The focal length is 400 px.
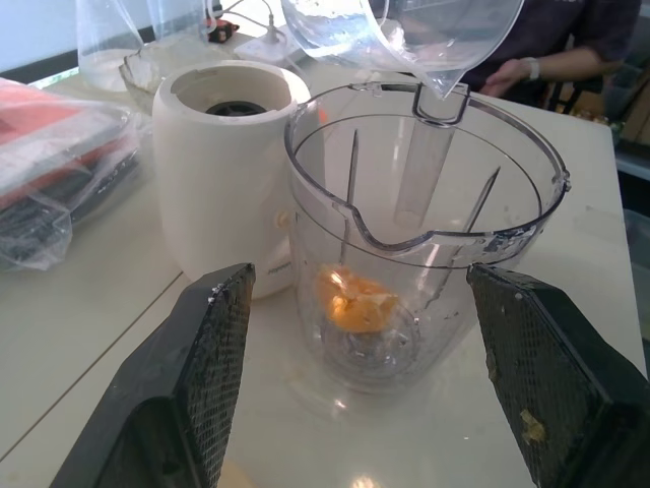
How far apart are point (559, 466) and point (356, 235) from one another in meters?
0.098

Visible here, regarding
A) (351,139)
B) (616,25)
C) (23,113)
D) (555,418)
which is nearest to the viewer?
(555,418)

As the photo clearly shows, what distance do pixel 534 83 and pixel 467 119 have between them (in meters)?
0.898

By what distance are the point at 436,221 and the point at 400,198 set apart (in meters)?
0.029

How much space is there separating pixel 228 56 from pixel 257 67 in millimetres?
462

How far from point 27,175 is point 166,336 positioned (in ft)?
1.105

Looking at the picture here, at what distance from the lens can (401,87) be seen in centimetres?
23.4

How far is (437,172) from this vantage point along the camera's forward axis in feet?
0.835

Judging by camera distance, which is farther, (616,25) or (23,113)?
(616,25)

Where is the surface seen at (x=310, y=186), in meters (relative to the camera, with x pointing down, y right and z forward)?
(-0.022, -0.005, 0.154)

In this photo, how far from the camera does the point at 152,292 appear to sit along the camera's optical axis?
1.129 ft

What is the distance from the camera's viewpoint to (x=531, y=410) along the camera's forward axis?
0.073 metres

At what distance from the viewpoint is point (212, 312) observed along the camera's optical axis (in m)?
0.071

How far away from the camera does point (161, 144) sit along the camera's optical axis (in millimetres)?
265

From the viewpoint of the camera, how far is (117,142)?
15.14 inches

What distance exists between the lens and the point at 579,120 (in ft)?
2.213

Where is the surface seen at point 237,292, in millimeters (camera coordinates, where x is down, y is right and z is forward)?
(10, -19, 87)

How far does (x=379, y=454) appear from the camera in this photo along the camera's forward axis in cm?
26.1

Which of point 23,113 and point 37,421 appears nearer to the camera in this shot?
point 37,421

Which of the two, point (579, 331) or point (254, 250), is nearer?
point (579, 331)

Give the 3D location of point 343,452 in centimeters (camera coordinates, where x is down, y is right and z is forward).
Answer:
(13.7, 1.3, 26.1)

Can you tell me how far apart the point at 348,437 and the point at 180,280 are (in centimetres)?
19.3

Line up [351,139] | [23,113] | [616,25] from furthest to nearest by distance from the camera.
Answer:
[616,25], [23,113], [351,139]
